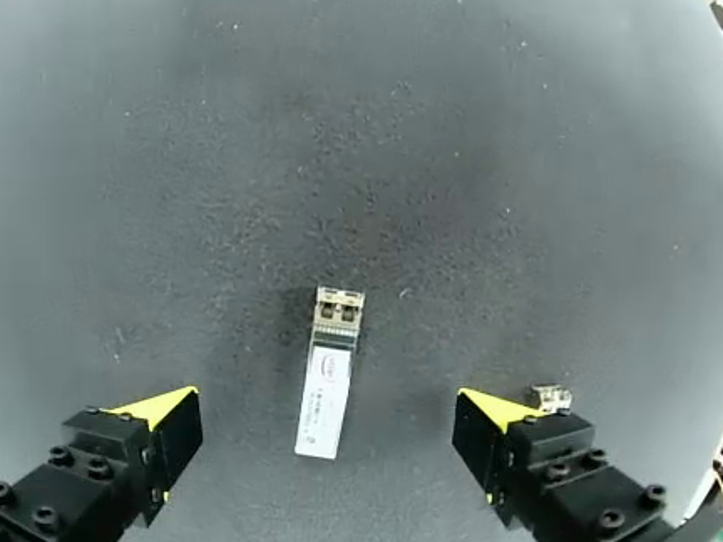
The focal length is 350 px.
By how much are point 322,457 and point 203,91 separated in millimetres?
139

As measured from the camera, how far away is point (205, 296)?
10.8 cm

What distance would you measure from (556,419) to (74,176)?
18.7cm

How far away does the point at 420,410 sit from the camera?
112 millimetres

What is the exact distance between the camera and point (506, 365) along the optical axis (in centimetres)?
11.4

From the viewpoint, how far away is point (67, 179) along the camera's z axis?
104 millimetres

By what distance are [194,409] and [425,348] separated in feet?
0.253

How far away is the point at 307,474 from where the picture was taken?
0.109 m

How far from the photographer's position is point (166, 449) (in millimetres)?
70

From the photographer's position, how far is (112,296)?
0.105m

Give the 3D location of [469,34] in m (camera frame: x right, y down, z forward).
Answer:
(0.046, -0.095, 0.115)

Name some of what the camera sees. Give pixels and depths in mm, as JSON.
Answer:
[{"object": "small silver optical module", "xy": [325, 372], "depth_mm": 102}]

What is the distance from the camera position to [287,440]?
4.28 inches

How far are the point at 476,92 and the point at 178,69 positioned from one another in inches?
4.52

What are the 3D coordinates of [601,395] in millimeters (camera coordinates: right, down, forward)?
(102, 52, 116)
